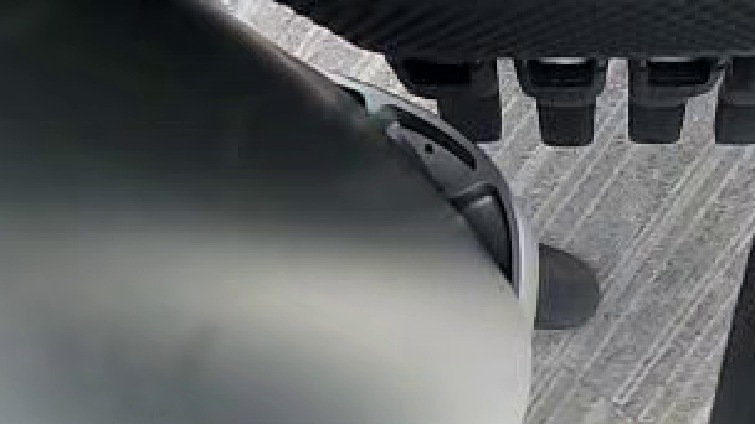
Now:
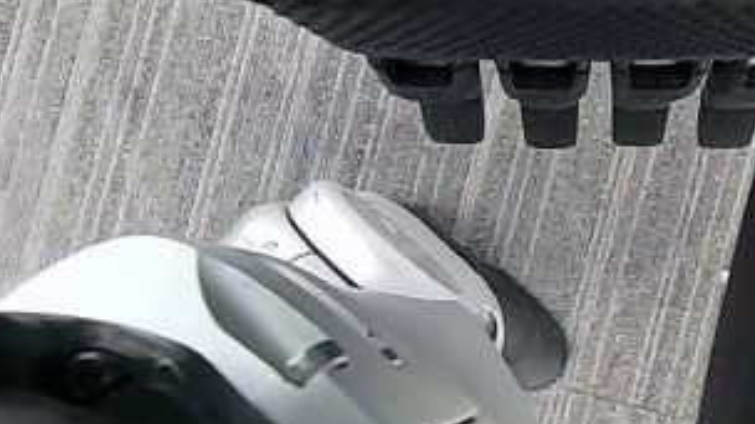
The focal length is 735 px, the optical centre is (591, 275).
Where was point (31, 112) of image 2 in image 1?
out of view
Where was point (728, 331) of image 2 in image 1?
on the gripper
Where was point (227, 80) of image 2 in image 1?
out of view
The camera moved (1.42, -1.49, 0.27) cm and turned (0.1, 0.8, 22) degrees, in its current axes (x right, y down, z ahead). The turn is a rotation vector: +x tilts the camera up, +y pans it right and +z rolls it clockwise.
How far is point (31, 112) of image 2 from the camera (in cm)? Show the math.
Match in image 1: out of view, so can't triangulate
Depth ≈ 57.5 cm
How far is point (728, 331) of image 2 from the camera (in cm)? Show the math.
Match in image 1: it moves with the camera, so can't triangulate
Depth ≈ 7.0 cm
